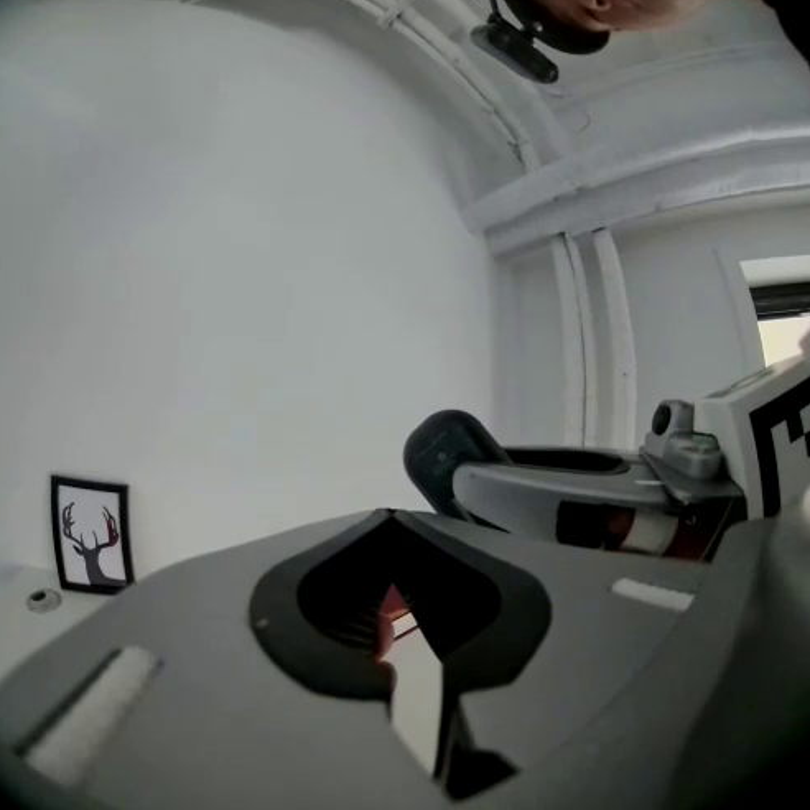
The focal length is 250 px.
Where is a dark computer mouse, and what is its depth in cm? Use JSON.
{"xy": [446, 456], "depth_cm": 14.2}
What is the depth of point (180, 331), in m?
0.380
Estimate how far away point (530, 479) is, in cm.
9.7
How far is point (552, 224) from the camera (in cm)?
87.3
